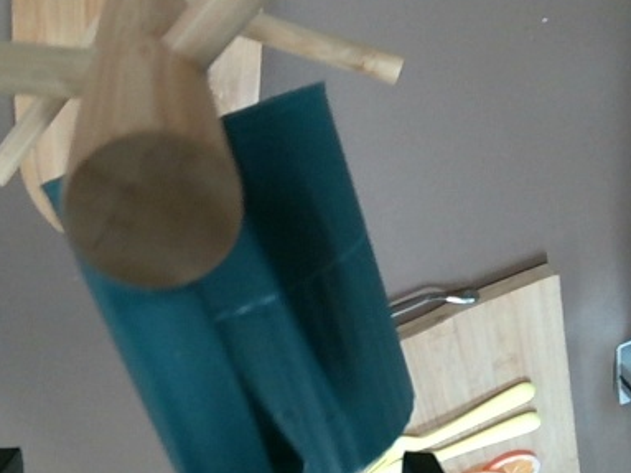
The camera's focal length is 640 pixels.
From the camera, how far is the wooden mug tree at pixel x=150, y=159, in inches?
3.2 in
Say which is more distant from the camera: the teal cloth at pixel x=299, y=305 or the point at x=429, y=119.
the point at x=429, y=119
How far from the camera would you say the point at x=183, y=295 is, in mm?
113 mm
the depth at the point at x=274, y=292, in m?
0.121 m
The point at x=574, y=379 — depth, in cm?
58.4 cm
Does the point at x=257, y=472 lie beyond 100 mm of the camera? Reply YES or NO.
YES
